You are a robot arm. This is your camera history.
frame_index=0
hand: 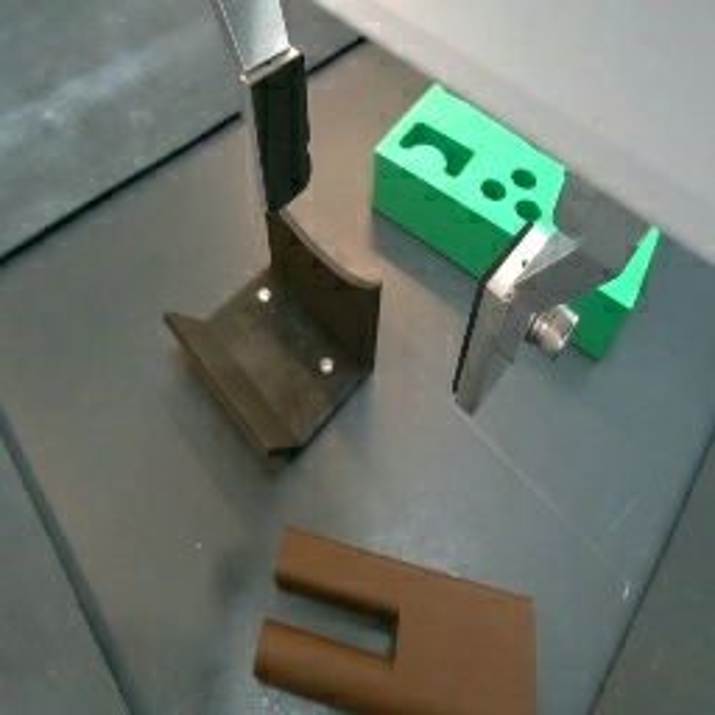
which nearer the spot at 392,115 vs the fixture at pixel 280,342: the fixture at pixel 280,342
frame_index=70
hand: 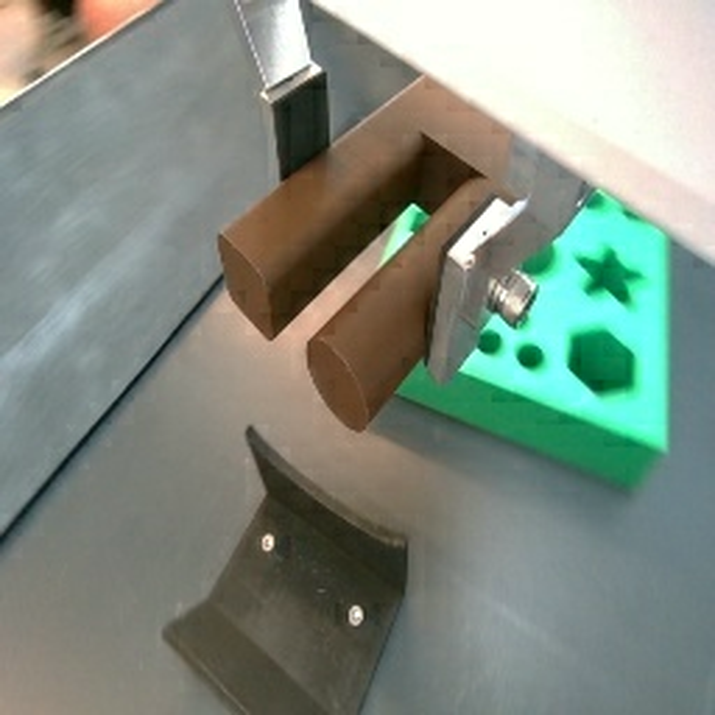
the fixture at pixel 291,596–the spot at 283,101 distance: 0.251 metres
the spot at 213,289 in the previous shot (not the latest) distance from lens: 0.380 metres
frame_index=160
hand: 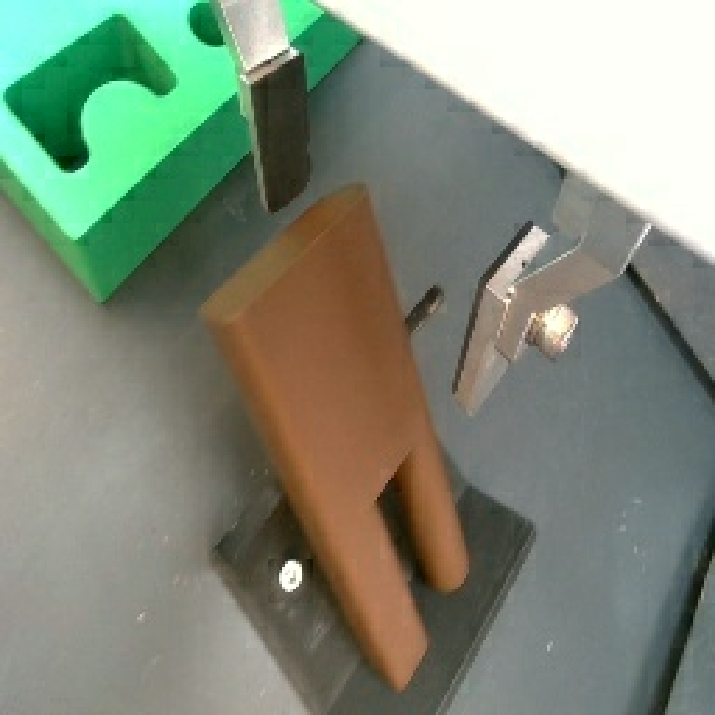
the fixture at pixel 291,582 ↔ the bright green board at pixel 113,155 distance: 0.161 metres
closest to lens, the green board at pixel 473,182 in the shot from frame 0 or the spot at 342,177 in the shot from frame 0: the green board at pixel 473,182 in the shot from frame 0
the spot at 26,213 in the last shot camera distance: 0.208 metres
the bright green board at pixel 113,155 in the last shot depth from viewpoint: 0.183 metres
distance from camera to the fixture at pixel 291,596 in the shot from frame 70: 0.304 metres
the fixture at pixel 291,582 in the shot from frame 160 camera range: 0.200 metres
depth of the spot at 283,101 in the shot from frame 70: 0.137 metres
